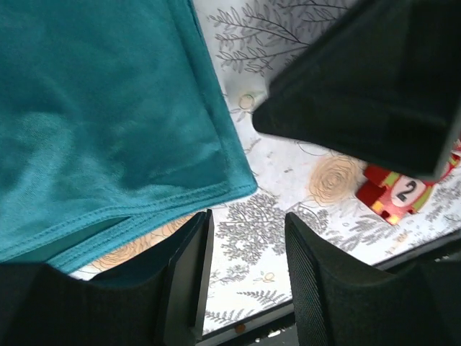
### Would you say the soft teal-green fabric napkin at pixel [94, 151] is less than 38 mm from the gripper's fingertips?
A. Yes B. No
B.

